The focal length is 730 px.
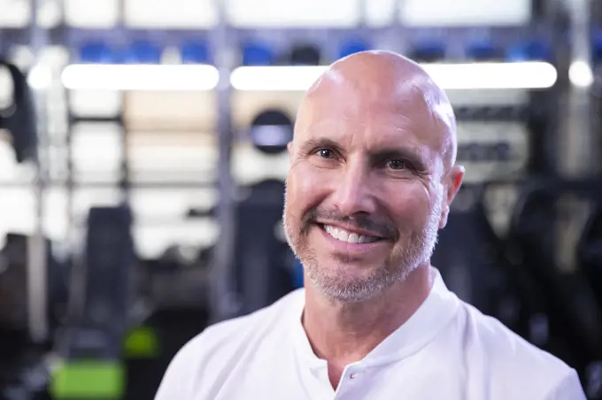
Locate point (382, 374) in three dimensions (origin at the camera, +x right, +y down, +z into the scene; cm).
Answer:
(13, 27, 114)

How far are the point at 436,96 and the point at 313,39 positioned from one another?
8.19ft

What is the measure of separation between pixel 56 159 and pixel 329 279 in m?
3.92

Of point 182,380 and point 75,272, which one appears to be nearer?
point 182,380

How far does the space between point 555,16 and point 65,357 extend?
3441 mm

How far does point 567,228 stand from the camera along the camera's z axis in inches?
187

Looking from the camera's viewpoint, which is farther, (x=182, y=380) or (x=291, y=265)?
(x=291, y=265)

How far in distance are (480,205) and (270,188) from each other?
109cm

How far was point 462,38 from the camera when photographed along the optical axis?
323 centimetres

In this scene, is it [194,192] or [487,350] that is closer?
[487,350]

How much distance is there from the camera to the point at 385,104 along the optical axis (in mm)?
1056

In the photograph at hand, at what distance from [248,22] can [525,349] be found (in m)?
4.54

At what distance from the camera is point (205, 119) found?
17.9 ft

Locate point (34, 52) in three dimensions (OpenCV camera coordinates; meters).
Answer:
(-1.35, -0.75, 3.69)

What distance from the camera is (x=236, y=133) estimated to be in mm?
3959

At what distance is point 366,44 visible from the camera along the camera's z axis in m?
3.43

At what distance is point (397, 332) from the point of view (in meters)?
1.15

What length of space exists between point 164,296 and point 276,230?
1.93m

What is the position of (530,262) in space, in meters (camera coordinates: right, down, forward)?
(1.10, 0.30, 3.49)

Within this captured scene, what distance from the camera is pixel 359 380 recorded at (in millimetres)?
1128

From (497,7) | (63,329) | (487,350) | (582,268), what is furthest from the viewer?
(497,7)

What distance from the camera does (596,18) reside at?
4.96 meters

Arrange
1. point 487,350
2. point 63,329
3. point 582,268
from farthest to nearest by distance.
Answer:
point 63,329, point 582,268, point 487,350
